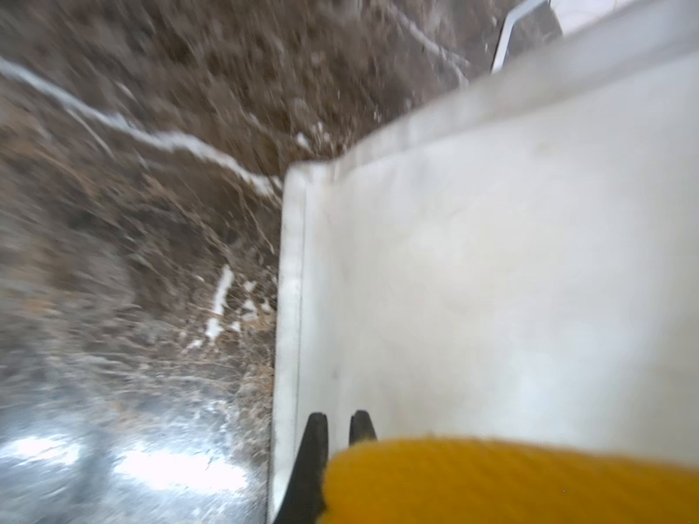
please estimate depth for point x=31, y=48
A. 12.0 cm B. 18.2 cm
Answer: A. 12.0 cm
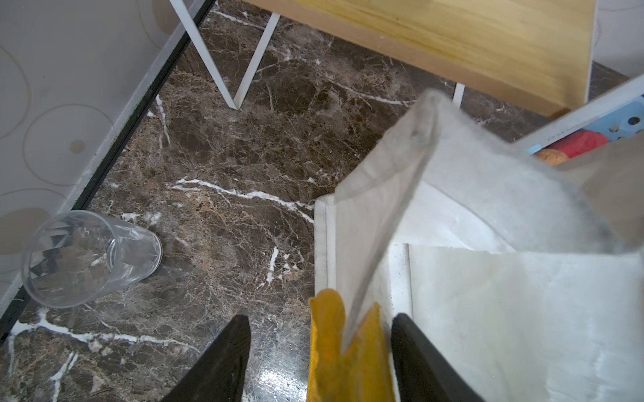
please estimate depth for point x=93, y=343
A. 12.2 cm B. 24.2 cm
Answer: B. 24.2 cm
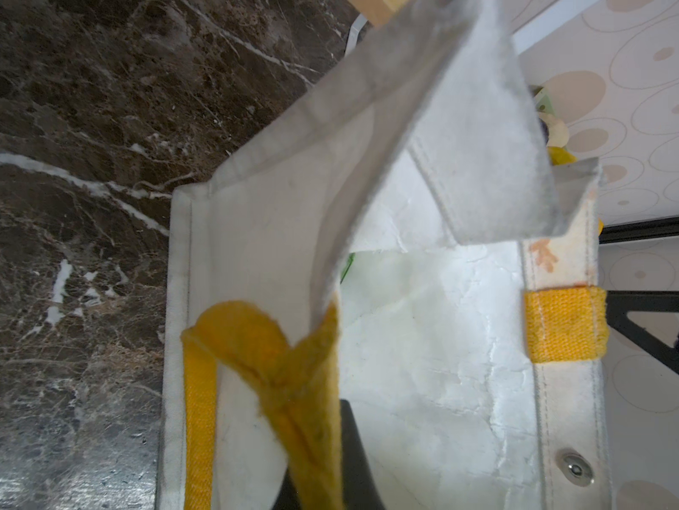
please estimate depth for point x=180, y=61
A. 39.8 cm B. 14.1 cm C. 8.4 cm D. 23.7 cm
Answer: D. 23.7 cm
